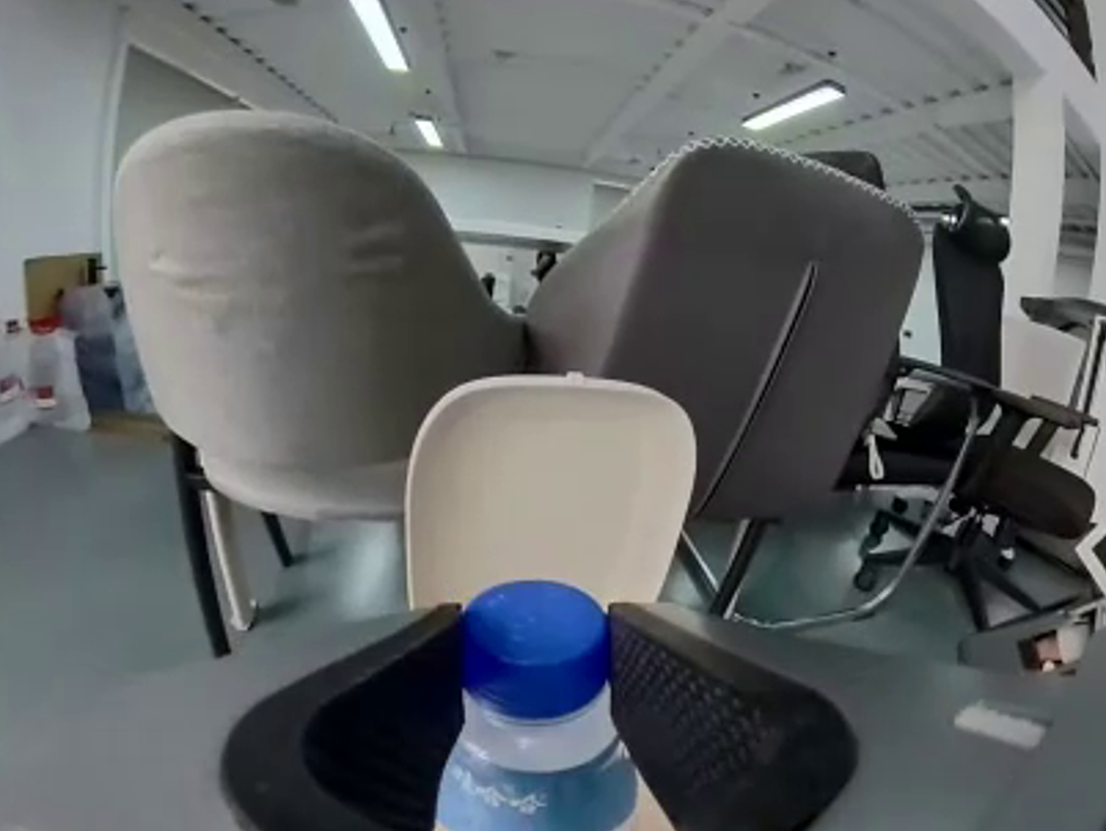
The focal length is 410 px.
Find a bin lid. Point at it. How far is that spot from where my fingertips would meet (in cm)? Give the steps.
Where the fingertips would meet: at (563, 596), depth: about 11.0 cm
Bin lid: at (532, 480), depth: about 26.8 cm
Forward = object depth - fingertip depth = 26.8 - 11.0 = 15.8 cm
Right of the fingertips: about -0.9 cm
Down from the fingertips: about -0.5 cm
Total distance = sqrt(forward^2 + right^2 + down^2) = sqrt(15.8^2 + (-0.9)^2 + (-0.5)^2) = 15.8 cm
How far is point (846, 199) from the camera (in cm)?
29.2
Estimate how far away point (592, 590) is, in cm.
30.7
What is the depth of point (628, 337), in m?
0.349
